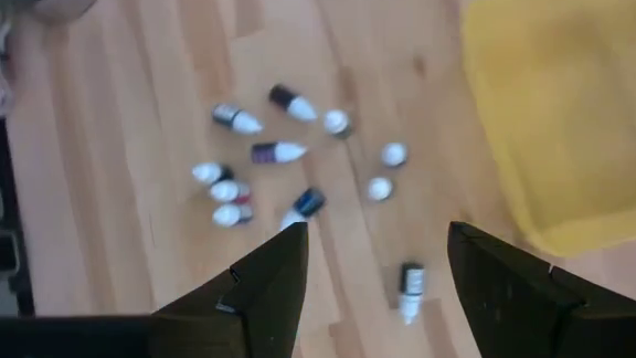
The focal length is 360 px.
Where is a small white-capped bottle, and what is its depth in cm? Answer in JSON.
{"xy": [413, 270], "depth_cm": 29.0}
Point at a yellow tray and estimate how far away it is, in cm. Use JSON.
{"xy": [587, 77], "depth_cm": 29.3}
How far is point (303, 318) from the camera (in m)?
0.322
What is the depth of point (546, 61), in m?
0.300
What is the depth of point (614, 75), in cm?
29.0
